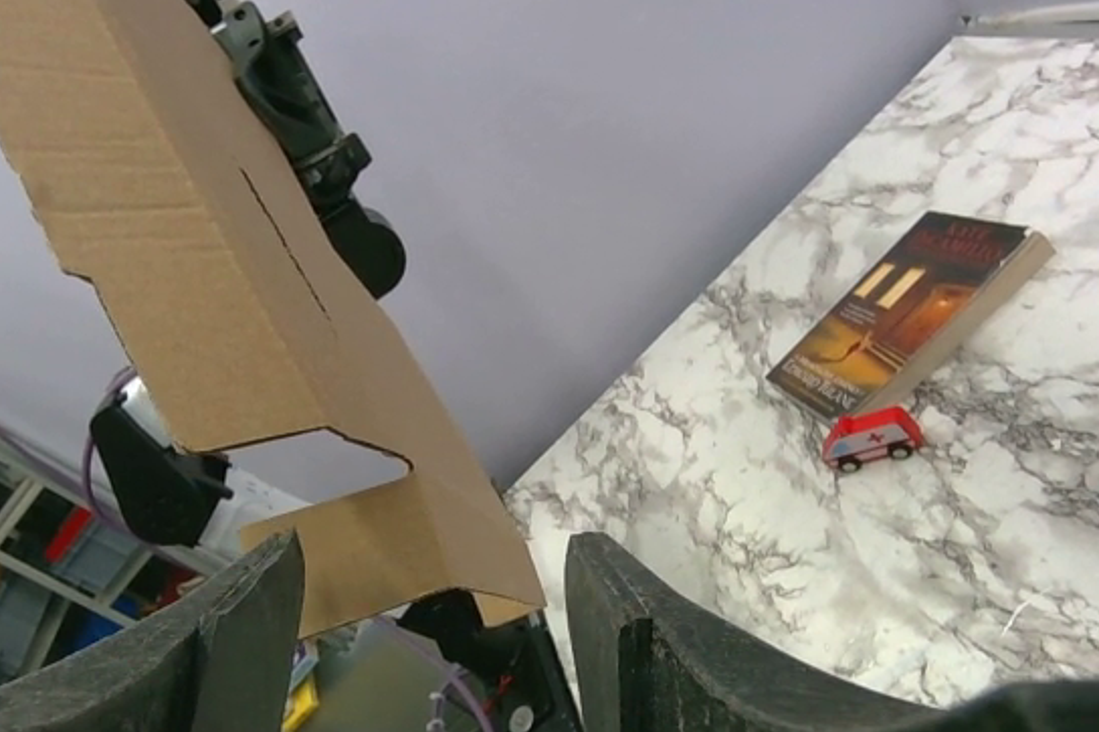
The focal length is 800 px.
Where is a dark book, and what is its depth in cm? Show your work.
Position in the image: (954, 267)
Edge pixels: (812, 411), (1000, 222)
Apparent size = sqrt((1000 - 812)^2 + (411 - 222)^2) = 267 px
True size: about 19.9 cm
Depth = focal length * true size / apparent size = 800 * 19.9 / 267 = 59.6 cm
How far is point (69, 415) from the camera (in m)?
0.90
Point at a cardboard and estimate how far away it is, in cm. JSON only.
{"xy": [168, 199], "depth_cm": 15.1}
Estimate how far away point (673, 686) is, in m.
0.08
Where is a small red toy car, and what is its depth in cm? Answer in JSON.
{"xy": [859, 439], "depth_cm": 58.4}
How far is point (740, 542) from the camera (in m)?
0.66
